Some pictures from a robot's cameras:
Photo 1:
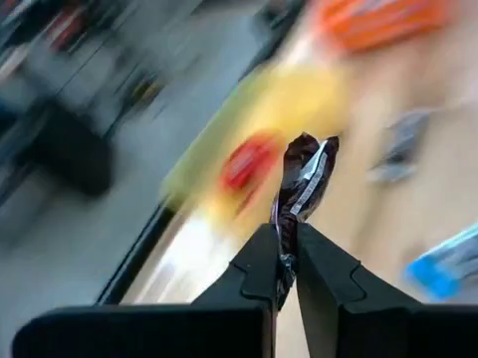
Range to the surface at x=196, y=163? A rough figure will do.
About 372 mm.
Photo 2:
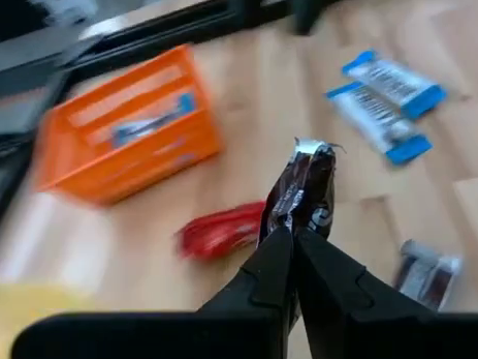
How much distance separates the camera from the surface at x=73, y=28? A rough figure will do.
About 3342 mm.
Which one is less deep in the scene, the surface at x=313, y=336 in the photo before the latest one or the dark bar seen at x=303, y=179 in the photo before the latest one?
The surface at x=313, y=336 in the photo before the latest one.
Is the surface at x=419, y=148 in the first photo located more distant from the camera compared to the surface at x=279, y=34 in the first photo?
No.
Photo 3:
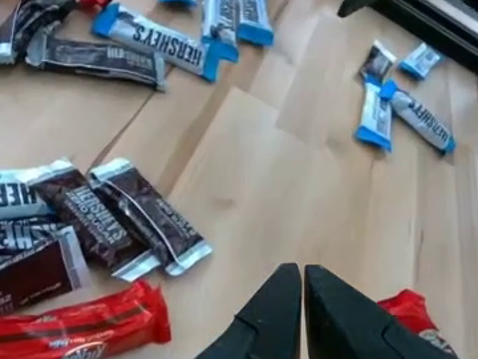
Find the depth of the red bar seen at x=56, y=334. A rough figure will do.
About 176 mm.
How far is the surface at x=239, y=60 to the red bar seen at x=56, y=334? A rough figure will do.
About 264 mm.
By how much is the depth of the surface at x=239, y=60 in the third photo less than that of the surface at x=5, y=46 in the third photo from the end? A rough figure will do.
2268 mm.
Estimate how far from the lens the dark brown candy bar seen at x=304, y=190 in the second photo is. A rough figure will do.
About 116 mm.
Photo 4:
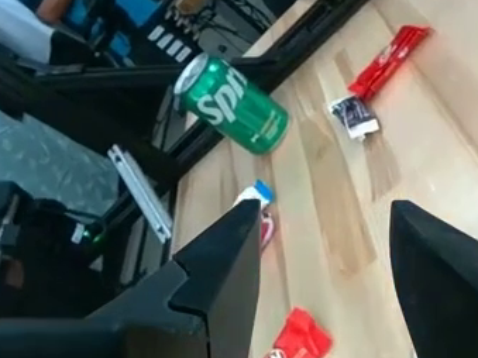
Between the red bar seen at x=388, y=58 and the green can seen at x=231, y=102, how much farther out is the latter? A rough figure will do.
About 66 mm.
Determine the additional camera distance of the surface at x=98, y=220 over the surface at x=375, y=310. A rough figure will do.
About 527 mm.
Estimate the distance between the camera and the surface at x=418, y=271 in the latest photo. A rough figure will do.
About 87 mm.
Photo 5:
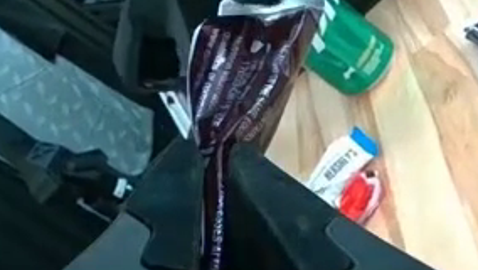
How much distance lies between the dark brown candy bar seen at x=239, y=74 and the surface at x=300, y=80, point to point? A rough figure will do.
About 507 mm.
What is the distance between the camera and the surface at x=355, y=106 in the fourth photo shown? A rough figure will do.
About 411 mm.
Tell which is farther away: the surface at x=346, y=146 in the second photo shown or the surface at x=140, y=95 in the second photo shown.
The surface at x=140, y=95 in the second photo shown.
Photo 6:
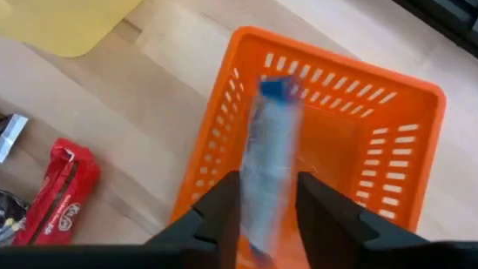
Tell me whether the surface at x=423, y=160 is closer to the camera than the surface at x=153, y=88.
Yes.
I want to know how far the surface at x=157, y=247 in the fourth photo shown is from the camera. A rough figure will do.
About 639 mm.
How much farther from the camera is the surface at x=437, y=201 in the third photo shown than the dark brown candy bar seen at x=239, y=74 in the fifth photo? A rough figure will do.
248 mm.
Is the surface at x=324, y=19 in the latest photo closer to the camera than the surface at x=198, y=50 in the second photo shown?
Yes.
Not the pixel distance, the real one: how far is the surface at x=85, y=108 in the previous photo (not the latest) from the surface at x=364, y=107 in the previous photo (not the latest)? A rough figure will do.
About 2635 mm.
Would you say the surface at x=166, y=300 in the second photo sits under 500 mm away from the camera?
Yes.
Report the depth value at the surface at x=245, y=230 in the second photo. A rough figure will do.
About 222 mm.
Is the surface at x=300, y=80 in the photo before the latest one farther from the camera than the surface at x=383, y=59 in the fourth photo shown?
Yes.
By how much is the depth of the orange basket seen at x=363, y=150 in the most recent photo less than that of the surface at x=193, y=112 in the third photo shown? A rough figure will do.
126 mm.
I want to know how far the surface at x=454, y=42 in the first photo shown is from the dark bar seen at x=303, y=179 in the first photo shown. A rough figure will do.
About 352 mm.
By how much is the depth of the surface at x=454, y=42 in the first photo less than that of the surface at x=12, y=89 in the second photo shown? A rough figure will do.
2544 mm.
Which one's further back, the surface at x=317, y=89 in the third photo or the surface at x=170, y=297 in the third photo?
The surface at x=317, y=89 in the third photo.
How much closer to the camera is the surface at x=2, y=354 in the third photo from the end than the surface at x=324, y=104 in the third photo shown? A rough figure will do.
343 mm.
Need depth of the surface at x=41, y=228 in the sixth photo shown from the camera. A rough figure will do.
About 164 mm.
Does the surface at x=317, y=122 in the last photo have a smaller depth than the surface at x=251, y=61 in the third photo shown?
Yes.
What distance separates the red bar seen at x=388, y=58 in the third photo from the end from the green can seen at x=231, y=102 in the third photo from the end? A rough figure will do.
About 164 mm.
